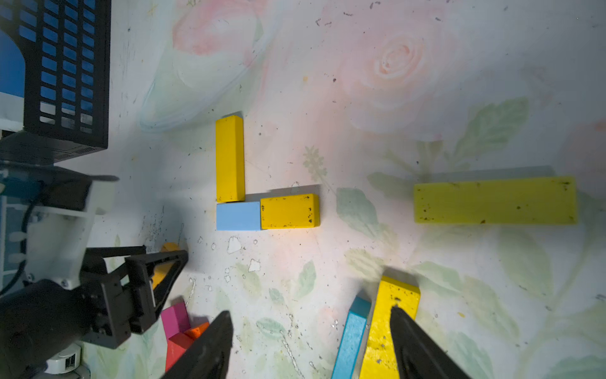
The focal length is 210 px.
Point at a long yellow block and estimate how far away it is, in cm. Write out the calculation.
Location: (230, 125)
Opposite edges: (229, 116), (230, 201)
Apparent span = √((230 - 229)² + (201 - 116)²) = 85 px
True span ≈ 9.0 cm
Depth = focal length · true span / apparent span = 210 · 9.0 / 85 = 22.2 cm
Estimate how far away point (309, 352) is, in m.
0.208
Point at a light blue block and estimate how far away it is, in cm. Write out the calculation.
Location: (238, 216)
Opposite edges: (238, 202), (238, 230)
Apparent span = 230 - 202 = 28 px
True span ≈ 2.9 cm
Depth = focal length · true span / apparent span = 210 · 2.9 / 28 = 21.8 cm
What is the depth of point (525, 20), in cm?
15.4
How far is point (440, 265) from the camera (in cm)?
16.9
